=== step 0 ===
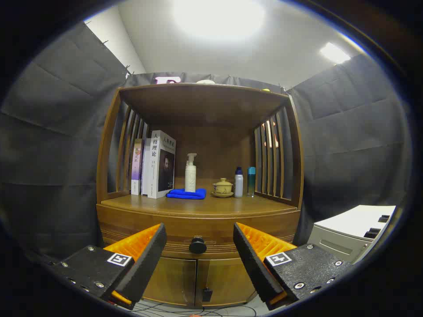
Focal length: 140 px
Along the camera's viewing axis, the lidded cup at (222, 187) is 531 mm out.
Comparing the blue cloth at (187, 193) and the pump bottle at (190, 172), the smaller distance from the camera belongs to the blue cloth.
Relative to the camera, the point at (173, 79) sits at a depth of 1193 mm.
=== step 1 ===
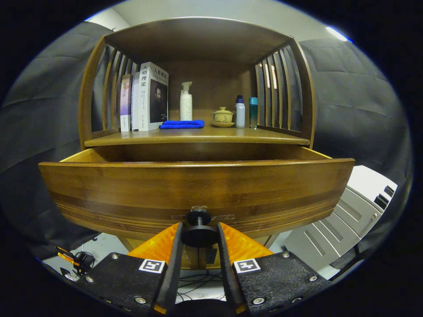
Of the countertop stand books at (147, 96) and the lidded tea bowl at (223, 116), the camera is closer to the countertop stand books.
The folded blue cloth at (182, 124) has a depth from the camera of 432 mm.
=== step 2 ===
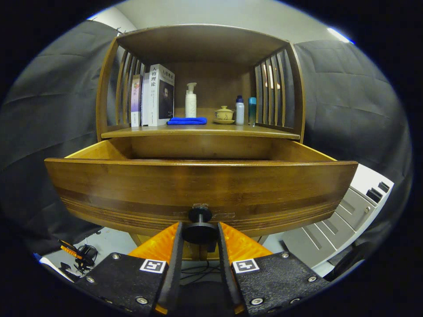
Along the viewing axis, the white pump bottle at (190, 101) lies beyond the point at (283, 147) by 120 mm.
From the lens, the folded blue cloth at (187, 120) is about 482 mm away.
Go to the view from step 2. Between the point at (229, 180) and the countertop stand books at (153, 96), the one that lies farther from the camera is the countertop stand books at (153, 96).
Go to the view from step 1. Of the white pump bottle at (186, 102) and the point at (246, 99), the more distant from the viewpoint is the point at (246, 99).
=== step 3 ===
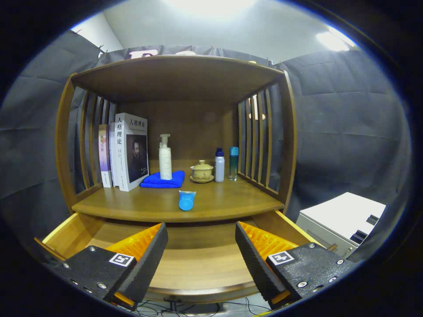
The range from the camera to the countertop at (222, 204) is 321 mm.
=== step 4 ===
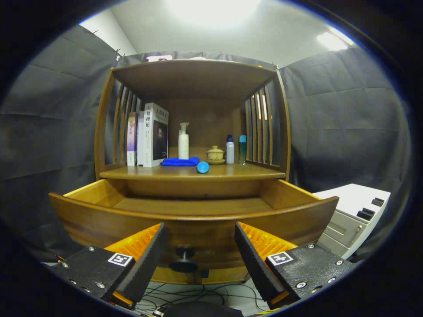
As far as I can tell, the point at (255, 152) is 616 mm from the camera.
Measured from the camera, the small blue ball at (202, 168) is 376 mm away.
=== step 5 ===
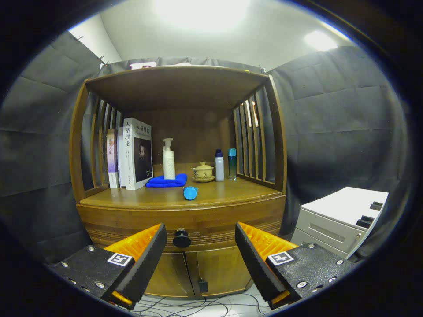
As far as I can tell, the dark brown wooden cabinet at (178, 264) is 259 mm from the camera.
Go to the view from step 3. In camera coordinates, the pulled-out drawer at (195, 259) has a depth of 240 mm.
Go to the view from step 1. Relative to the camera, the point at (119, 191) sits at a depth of 128 mm.
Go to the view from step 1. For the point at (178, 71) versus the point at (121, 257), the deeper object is the point at (178, 71).
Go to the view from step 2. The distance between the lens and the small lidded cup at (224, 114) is 516 mm.
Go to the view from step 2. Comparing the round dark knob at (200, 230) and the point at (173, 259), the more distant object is the round dark knob at (200, 230).
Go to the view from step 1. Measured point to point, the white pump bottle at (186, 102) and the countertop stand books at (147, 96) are 143 mm apart.
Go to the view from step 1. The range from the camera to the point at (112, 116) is 348 mm.
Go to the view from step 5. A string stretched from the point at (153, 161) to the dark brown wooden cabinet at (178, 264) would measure 480 mm.
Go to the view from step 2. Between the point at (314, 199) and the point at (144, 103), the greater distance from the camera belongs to the point at (144, 103).
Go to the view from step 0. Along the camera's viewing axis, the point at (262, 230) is 291 mm out.
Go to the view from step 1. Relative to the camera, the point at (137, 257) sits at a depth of 58 mm.
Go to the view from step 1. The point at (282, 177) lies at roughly 147 mm from the camera.
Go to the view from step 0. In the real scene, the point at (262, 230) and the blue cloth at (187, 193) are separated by 282 mm, point to point.
